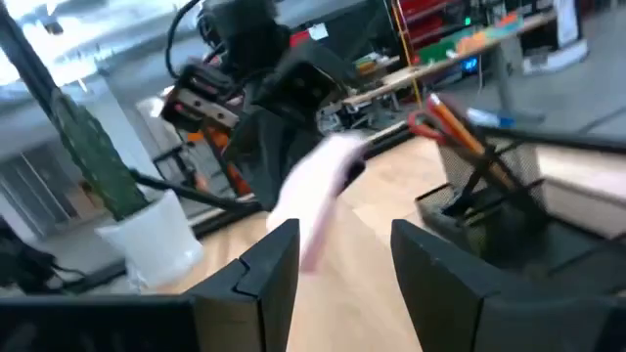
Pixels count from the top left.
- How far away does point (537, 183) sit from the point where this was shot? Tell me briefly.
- Roughly 0.327 m.
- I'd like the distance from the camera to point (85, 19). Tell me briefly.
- Around 3.958 m.
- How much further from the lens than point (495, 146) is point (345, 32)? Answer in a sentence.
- The gap is 4.372 m.
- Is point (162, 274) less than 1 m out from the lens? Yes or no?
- Yes.
